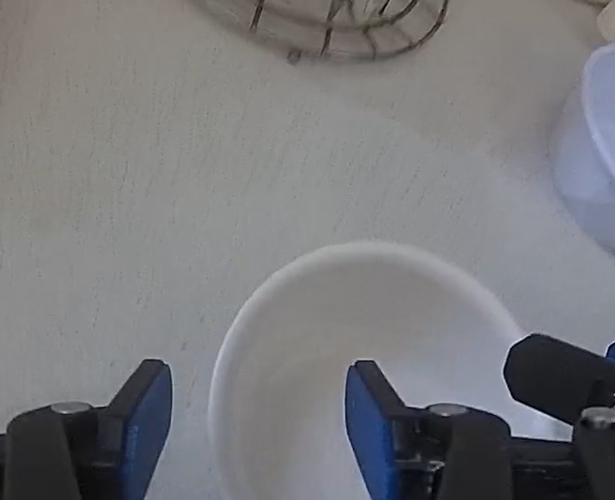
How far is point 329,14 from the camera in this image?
322mm

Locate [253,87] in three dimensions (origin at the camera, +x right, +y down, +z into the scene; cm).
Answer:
(-2.3, -7.1, 30.1)

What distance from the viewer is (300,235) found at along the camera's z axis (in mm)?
279

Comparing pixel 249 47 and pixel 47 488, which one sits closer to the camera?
pixel 47 488

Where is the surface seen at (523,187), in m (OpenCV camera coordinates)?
(0.108, -0.030, 0.337)

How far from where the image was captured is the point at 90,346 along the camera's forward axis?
0.759 ft

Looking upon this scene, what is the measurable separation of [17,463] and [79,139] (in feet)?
0.651

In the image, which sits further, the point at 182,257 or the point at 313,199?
the point at 313,199

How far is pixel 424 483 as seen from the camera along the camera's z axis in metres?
0.106

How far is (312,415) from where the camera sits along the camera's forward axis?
0.246 meters

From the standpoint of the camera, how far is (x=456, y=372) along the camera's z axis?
0.768 ft

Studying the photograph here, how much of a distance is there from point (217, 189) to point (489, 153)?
0.468 feet

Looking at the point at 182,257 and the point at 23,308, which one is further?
the point at 182,257

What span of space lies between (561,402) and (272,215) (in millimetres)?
140

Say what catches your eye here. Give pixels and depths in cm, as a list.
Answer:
- white bowl (308, 375): 24.4 cm
- pale speckled kitchen counter (94, 152): 26.1 cm

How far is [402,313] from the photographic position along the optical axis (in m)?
0.233

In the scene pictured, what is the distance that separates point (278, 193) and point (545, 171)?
0.496 feet

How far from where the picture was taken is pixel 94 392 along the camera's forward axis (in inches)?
8.89
